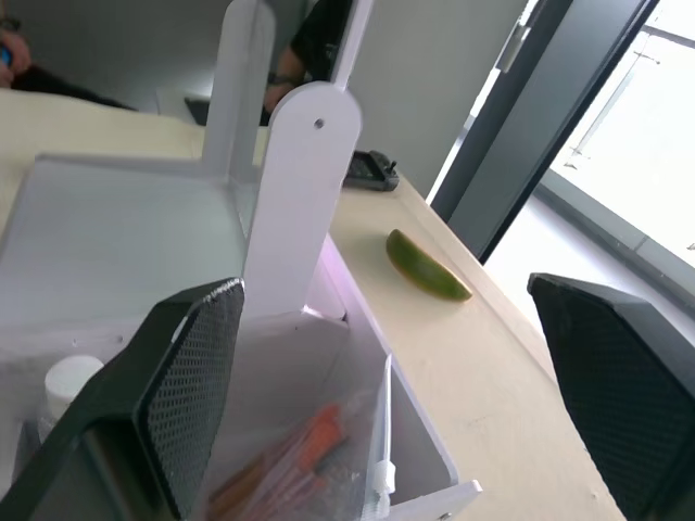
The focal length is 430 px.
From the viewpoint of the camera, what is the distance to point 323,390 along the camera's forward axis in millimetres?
283

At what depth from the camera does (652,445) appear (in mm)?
64

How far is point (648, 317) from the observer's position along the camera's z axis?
0.234 ft

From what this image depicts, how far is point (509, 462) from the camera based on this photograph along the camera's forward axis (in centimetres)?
37.4

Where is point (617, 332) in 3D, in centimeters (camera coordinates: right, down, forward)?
(4.6, 1.3, 7.1)

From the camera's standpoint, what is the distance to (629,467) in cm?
6.9

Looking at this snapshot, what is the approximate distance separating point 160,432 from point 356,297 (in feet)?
0.70

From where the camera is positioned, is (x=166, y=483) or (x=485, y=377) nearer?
(x=166, y=483)

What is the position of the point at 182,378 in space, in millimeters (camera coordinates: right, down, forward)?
(-26, 20, 68)

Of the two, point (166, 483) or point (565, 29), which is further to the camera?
point (565, 29)

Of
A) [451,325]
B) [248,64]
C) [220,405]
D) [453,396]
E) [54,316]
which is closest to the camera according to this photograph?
[220,405]

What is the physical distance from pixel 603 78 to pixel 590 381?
3.441ft

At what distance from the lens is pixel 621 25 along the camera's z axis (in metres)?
0.86

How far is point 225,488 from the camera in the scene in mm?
250

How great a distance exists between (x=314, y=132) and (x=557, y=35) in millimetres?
1028

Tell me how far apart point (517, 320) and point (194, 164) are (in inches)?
17.60

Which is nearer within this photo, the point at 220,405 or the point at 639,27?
the point at 220,405

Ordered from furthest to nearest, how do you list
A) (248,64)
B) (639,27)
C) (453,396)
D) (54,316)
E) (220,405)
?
(639,27) → (453,396) → (248,64) → (54,316) → (220,405)

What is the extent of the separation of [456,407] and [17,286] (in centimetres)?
36.2

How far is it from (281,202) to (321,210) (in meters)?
0.02

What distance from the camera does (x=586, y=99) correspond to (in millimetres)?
924

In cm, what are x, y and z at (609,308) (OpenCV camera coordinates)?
(4.6, 1.0, 7.4)

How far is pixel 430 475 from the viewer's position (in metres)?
0.20
